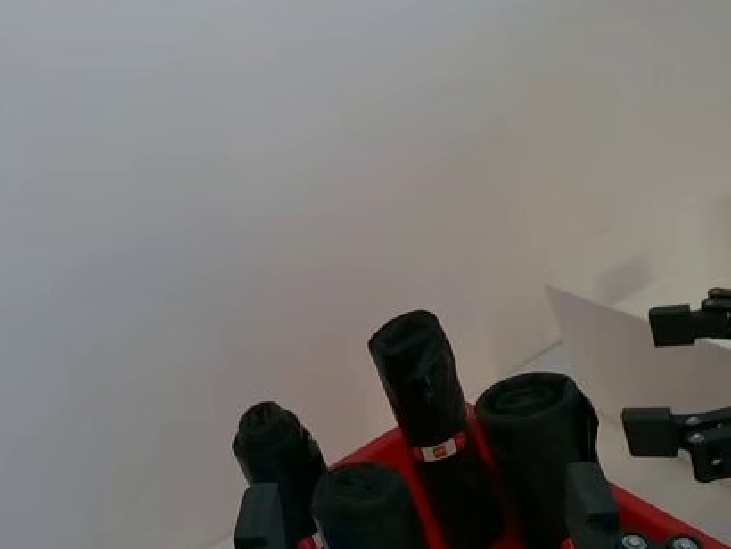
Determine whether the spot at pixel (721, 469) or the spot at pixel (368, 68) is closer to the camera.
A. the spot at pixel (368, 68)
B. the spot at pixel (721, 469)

B

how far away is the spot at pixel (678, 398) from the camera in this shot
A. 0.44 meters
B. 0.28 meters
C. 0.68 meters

A

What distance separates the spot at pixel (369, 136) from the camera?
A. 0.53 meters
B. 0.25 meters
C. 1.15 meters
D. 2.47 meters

A

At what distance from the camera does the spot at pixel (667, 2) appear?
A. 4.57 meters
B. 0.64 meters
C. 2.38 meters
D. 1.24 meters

B

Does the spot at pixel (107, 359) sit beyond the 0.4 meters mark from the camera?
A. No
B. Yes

B

